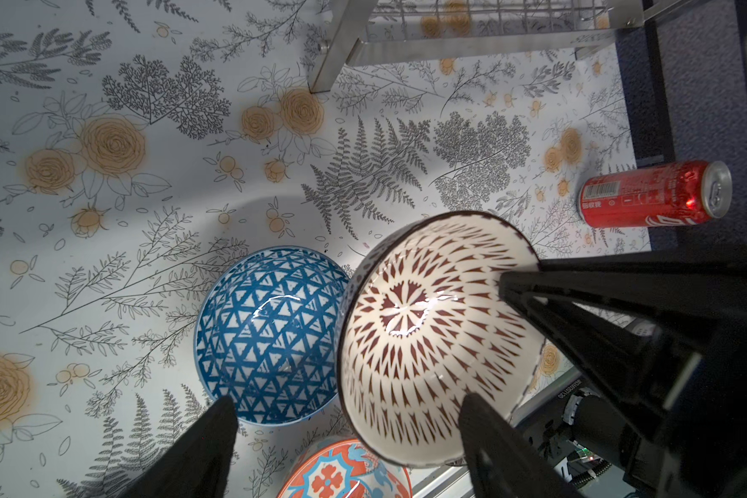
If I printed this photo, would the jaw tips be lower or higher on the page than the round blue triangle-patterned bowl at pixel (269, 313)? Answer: lower
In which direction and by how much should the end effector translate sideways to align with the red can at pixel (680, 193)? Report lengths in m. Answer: right by 0.343 m
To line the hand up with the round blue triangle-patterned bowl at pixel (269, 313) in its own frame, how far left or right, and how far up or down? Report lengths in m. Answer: left by 0.064 m, then down by 0.069 m
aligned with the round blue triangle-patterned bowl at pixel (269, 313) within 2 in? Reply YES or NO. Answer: NO
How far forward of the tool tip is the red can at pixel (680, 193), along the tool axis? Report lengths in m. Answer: around 0.219 m
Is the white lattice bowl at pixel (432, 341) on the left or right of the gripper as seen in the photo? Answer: right
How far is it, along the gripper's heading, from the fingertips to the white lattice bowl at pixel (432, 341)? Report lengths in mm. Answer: around 68 mm
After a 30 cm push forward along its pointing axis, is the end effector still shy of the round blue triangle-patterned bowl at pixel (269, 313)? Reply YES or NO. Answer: NO
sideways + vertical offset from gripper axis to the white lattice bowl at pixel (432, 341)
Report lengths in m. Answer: right by 0.053 m, then down by 0.038 m
